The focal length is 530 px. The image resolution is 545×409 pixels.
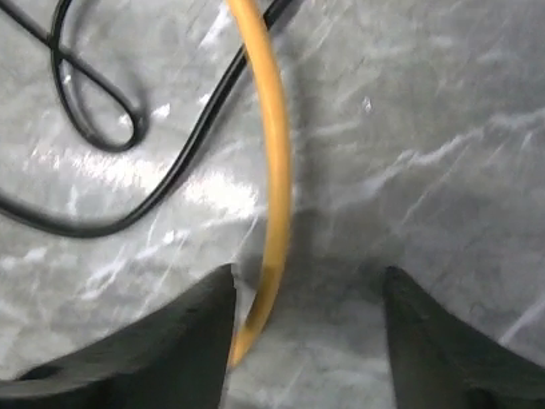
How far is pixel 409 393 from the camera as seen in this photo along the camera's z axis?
3.86 inches

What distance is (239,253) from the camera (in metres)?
0.16

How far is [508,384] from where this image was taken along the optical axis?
67 millimetres

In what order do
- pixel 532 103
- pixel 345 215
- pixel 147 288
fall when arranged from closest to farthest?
pixel 532 103, pixel 345 215, pixel 147 288

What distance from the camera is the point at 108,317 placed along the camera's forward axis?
17.4 cm

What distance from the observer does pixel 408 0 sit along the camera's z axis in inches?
4.92

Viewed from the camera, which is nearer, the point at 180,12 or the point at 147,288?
the point at 180,12

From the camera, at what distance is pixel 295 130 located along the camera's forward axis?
141 mm

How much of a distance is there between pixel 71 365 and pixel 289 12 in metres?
0.09

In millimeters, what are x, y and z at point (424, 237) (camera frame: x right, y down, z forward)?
(42, 9, 143)

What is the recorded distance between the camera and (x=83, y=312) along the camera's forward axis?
0.576 feet

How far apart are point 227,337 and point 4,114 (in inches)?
3.59

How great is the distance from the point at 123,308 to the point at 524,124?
0.13 meters

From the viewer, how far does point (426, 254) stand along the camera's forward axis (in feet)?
0.47

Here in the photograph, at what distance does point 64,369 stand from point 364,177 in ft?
0.29

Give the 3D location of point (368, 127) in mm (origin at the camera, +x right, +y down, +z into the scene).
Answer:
(25, -20, 137)
